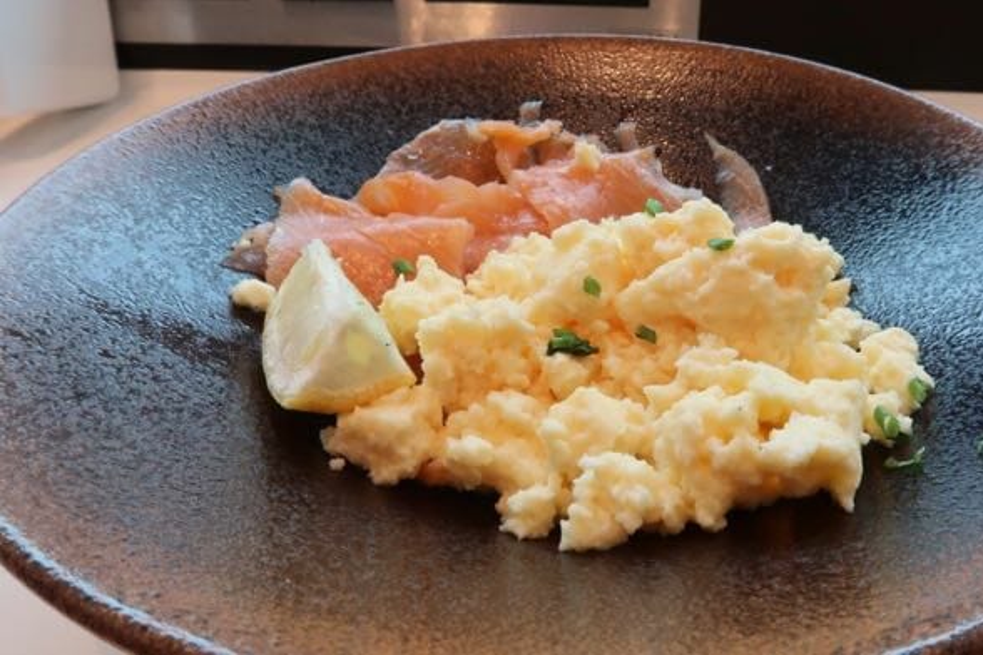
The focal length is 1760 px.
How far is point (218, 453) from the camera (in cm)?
41.1
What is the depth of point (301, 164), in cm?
51.8
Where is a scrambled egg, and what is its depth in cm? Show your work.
Location: (634, 376)
Opposite edges: (338, 416), (915, 356)
Span in pixels = √((915 - 338)² + (416 - 356)²) = 580 px
Physical span ≈ 13.7 cm
Distance from the camera = focal length × physical span / span in pixels = 1760 × 13.7 / 580 = 41.6 cm
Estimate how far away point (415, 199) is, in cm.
49.7
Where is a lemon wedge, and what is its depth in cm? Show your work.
Location: (326, 341)
Opposite edges: (295, 264), (353, 406)
Span in pixels = √((353 - 295)² + (406 - 264)²) = 153 px
Physical span ≈ 3.7 cm
Distance from the camera = focal length × physical span / span in pixels = 1760 × 3.7 / 153 = 42.6 cm
